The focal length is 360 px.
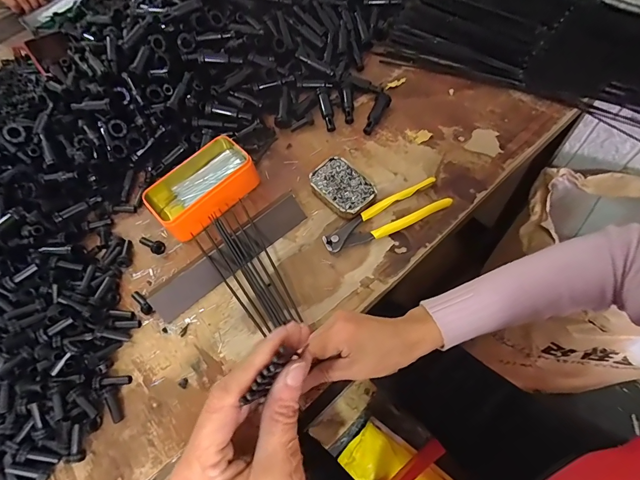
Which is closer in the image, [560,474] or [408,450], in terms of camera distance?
[560,474]

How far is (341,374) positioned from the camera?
1.113 ft

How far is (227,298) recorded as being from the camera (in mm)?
441

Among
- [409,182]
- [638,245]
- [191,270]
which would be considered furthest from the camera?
[409,182]

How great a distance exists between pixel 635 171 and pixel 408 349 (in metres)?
0.568

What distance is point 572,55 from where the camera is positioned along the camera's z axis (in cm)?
49.2

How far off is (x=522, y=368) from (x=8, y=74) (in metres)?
1.125

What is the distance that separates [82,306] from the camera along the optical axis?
1.393ft

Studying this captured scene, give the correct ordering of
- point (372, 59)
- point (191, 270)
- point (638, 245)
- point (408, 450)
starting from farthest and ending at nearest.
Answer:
point (408, 450) > point (372, 59) > point (191, 270) > point (638, 245)

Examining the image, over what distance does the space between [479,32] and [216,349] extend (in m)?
0.583

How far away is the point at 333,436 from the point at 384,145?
2.752ft

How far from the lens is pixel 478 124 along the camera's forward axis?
502 mm

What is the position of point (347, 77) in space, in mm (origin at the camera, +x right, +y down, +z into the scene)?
(42, -253, 559)

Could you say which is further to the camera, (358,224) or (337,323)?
(358,224)

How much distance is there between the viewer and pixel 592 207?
0.674 m

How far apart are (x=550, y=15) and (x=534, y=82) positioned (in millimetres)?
93

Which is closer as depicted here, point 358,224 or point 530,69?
point 358,224

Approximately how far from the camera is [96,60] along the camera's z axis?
522mm

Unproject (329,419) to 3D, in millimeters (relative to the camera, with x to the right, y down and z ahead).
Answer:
(26, 513, 1019)

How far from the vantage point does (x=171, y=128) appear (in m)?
0.521

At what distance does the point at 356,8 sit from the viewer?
0.610 metres

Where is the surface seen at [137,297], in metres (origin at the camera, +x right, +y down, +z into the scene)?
(-0.231, 0.073, 0.450)

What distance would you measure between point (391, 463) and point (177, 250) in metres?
0.795
